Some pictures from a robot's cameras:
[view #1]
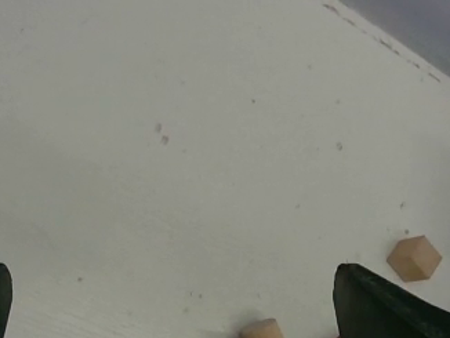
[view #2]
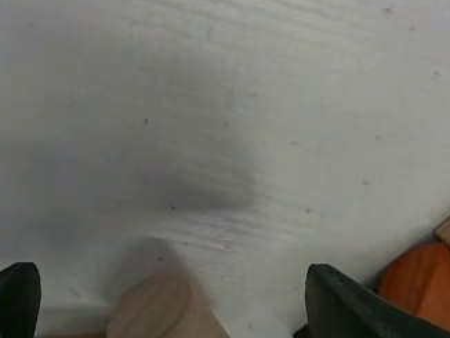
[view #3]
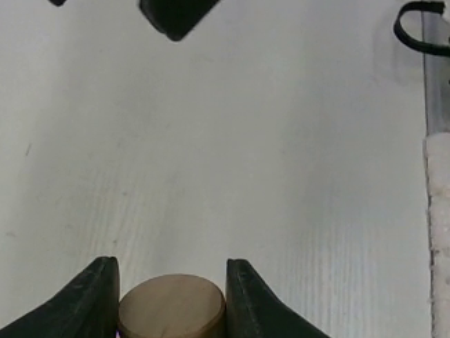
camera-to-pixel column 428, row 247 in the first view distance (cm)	50.4
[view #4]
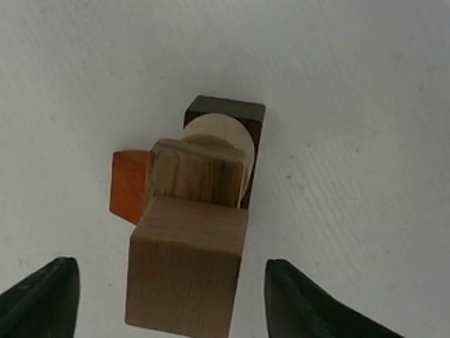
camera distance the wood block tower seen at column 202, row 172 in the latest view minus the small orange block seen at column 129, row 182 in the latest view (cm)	-6.8
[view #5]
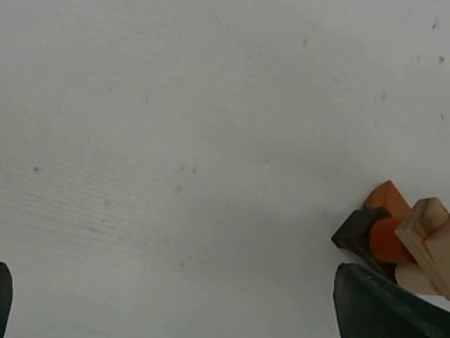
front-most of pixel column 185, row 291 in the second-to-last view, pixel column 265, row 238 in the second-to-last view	pixel column 185, row 291 in the second-to-last view
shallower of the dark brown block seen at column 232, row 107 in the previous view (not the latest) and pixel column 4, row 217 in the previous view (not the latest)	dark brown block seen at column 232, row 107 in the previous view (not the latest)
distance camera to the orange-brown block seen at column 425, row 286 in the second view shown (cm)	18.0
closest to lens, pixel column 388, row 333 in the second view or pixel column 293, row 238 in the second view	pixel column 388, row 333 in the second view
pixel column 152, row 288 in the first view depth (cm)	39.7
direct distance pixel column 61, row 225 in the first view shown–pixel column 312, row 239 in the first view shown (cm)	22.1
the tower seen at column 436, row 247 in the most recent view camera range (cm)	31.0
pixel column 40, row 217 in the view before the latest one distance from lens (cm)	26.4
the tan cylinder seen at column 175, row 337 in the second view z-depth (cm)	14.6
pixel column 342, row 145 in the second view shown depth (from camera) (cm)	17.2
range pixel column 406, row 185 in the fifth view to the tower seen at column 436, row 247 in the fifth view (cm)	11.0
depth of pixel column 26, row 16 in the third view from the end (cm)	44.0
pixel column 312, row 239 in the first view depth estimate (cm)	48.1
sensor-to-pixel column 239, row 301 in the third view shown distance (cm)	11.1
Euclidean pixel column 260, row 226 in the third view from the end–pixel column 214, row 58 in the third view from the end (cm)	14.5
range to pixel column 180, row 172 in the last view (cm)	33.2
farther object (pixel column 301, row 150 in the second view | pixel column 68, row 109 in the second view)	pixel column 301, row 150 in the second view
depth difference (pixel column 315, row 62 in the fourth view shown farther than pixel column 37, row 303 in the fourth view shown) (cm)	11.5
